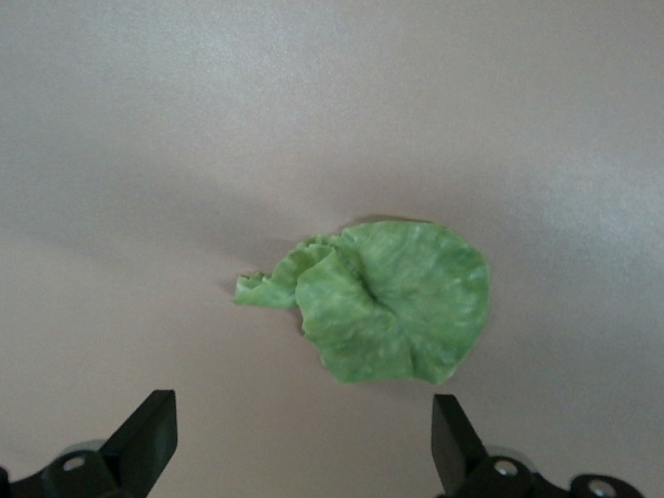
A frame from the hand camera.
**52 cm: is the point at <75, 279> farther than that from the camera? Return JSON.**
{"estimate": false}

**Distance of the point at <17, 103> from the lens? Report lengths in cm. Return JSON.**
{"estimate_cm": 24.8}

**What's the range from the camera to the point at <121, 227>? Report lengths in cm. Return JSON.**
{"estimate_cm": 26.2}

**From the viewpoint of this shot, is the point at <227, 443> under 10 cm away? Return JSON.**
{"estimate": false}

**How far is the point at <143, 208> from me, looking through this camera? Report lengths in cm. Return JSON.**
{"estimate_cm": 25.8}

